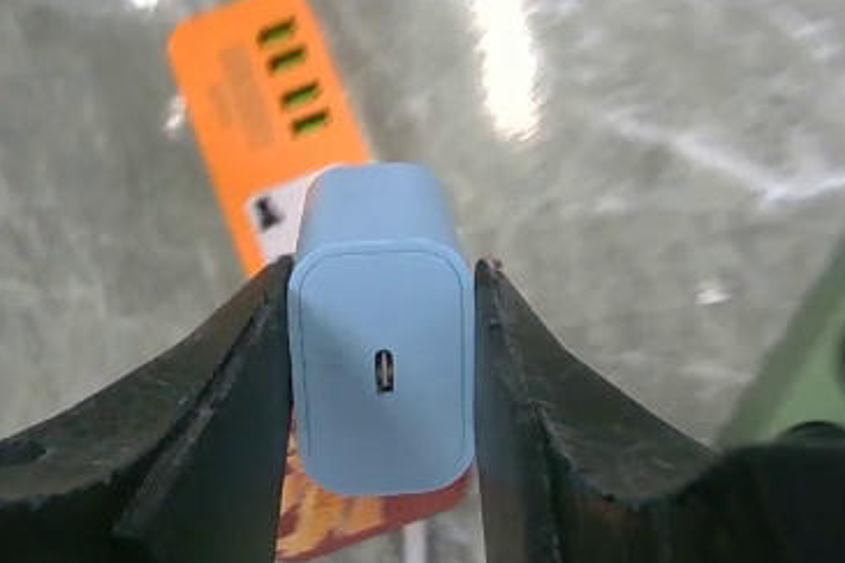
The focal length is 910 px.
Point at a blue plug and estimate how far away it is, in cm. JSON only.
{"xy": [380, 281], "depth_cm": 13.3}
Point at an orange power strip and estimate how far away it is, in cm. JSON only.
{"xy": [272, 114], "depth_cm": 29.1}
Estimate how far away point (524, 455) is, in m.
0.079
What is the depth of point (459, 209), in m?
0.319
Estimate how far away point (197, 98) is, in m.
0.292
